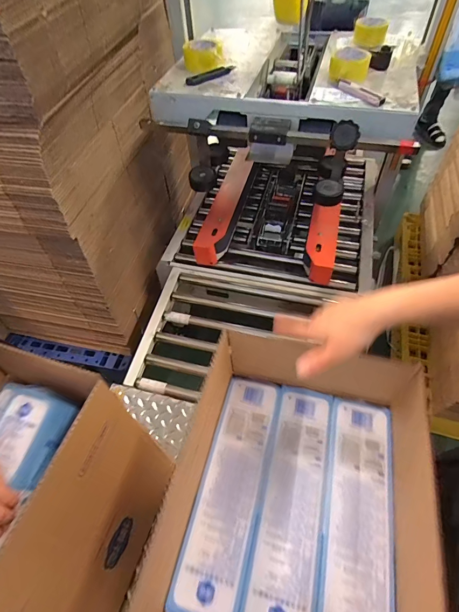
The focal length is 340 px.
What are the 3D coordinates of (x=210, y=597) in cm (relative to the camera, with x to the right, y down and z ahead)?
(-2.2, 34.9, 41.0)

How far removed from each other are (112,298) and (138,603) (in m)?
0.882

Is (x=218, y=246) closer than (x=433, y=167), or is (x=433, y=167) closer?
(x=218, y=246)

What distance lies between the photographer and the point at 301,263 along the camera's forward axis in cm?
113.5

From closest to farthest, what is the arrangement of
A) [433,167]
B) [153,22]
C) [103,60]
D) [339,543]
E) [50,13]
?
[339,543], [50,13], [103,60], [153,22], [433,167]

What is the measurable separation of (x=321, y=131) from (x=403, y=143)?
0.632 ft

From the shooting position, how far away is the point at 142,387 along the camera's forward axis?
946 mm

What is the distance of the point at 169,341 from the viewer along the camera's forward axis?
101.7 cm

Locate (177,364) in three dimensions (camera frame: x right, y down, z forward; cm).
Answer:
(-14.8, 16.8, 97.4)

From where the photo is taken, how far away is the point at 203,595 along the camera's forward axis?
0.412 metres

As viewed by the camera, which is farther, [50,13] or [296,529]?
[50,13]

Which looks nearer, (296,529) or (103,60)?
(296,529)

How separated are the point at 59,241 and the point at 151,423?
1.806ft

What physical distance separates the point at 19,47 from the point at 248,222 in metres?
0.830

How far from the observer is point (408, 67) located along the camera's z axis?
0.913 meters

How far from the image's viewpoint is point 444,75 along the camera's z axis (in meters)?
0.946

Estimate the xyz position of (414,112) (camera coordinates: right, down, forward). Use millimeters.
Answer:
(427, -449, 792)

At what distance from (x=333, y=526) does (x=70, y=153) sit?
3.067ft

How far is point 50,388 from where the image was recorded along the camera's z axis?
23.22 inches

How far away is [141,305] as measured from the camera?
134.0 centimetres

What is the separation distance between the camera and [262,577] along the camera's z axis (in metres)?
0.418

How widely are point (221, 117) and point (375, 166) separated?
860 millimetres

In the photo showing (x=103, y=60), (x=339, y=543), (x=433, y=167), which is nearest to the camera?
(x=339, y=543)
